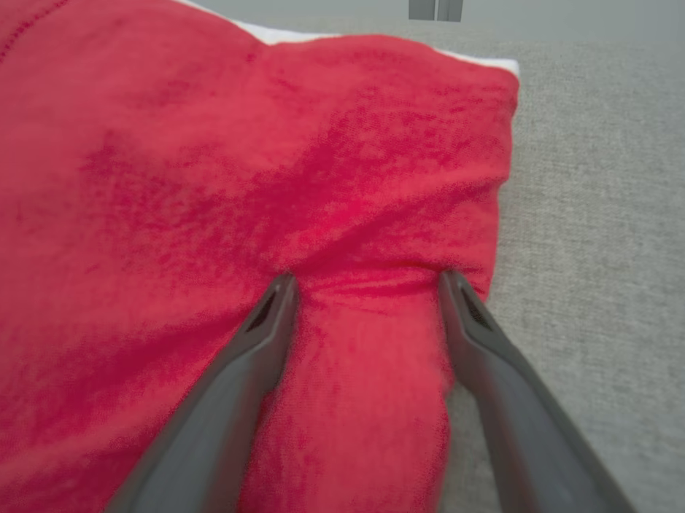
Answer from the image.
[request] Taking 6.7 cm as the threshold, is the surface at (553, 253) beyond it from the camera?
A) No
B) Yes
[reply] B)
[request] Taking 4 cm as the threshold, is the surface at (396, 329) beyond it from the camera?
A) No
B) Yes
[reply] B)
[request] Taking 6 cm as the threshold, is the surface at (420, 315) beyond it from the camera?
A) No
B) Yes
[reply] B)
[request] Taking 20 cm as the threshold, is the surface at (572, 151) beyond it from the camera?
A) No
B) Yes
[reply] A)
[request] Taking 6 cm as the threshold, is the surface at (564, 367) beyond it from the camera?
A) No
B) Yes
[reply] B)
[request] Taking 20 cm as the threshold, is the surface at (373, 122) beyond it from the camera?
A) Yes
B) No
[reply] B)
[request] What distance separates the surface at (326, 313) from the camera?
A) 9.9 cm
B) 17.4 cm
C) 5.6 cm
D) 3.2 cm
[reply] A)
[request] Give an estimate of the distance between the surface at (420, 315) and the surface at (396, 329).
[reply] 0.8 cm.
